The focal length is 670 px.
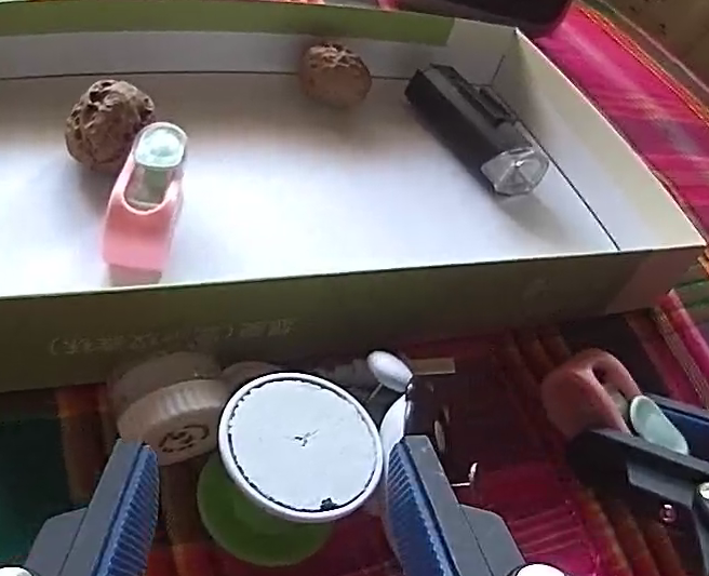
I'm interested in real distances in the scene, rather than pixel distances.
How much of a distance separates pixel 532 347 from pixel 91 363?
13.5 centimetres

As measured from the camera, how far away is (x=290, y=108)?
0.257m

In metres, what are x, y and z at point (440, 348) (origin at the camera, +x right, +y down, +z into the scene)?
(0.026, 0.018, 0.198)

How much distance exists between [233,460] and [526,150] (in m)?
0.175

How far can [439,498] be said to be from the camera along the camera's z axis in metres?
0.099

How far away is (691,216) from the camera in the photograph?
1.006 ft

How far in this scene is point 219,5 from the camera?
23.7cm

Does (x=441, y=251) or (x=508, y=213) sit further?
(x=508, y=213)

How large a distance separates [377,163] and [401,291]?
0.096 meters

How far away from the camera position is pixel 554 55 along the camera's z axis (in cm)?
39.0

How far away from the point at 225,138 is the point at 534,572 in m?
0.190

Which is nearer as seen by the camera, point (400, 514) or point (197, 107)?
point (400, 514)

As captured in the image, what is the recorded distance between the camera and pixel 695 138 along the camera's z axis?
0.380 metres

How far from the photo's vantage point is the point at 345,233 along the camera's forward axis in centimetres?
21.7

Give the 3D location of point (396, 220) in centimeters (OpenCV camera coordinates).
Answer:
(1.5, -2.3, 23.0)

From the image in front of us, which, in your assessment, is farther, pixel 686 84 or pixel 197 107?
pixel 686 84

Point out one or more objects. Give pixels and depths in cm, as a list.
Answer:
- white-capped spool [301, 443]: 12.9 cm

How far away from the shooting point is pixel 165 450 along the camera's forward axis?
14.0 cm
